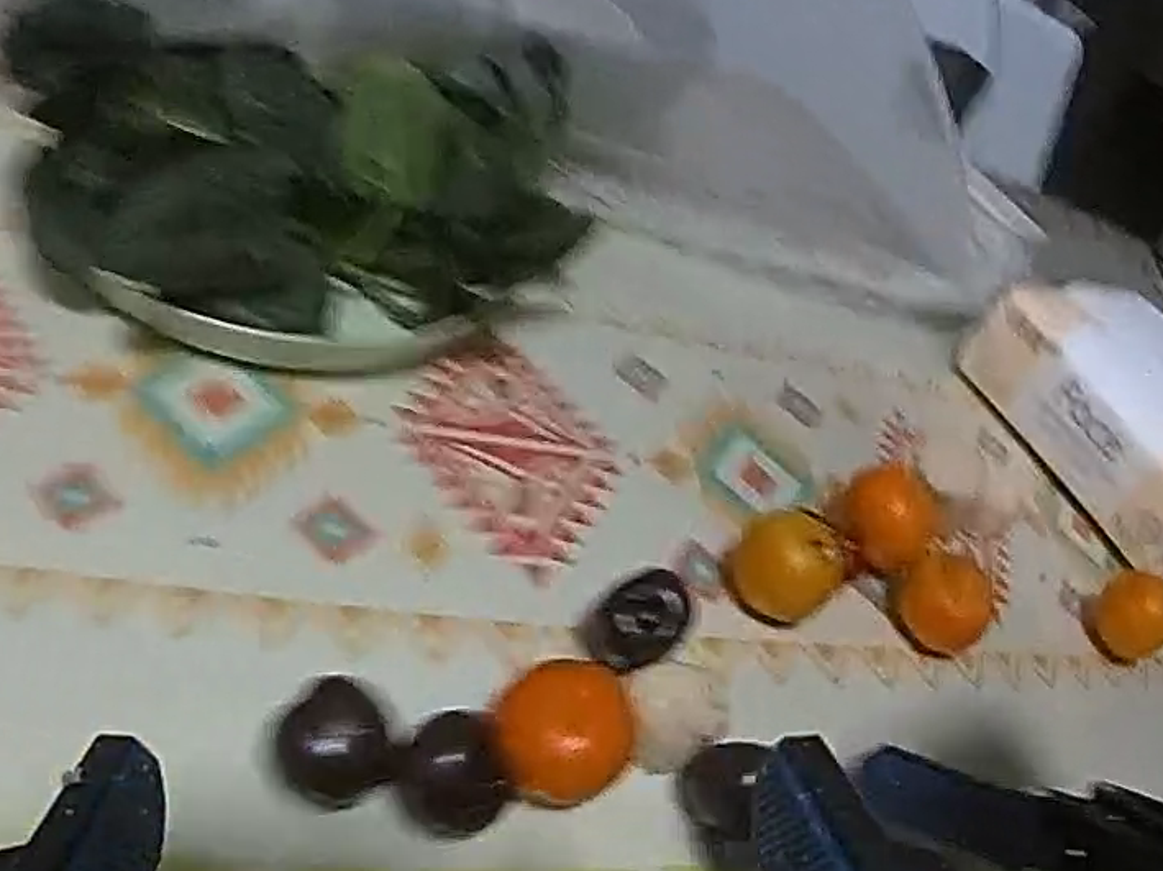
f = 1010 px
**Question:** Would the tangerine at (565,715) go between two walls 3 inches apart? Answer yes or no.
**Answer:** Yes.

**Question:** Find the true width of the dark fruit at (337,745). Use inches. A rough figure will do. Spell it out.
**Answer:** One inch.

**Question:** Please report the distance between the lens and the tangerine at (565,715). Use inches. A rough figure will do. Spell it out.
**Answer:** Nine inches.

